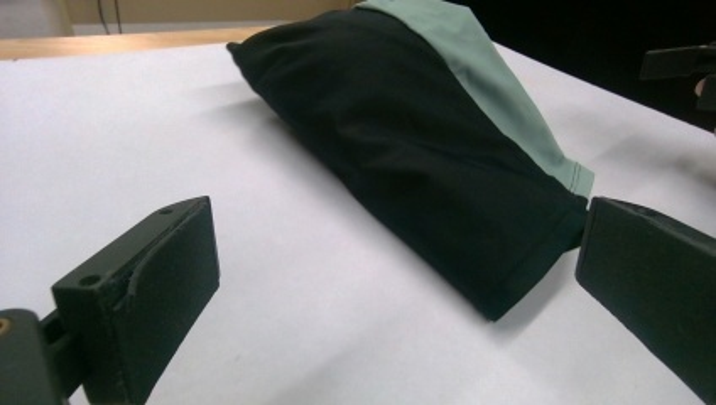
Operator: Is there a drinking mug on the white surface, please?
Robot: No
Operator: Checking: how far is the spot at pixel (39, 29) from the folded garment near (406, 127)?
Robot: The distance is about 238.3 cm.
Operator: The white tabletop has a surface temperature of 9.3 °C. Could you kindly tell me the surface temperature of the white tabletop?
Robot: 9.3 °C
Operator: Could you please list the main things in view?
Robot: Folded fabric, white tabletop, gripper fingers
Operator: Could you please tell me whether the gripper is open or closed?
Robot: Open
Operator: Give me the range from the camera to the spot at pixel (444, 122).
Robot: Depth: 23.5 cm.
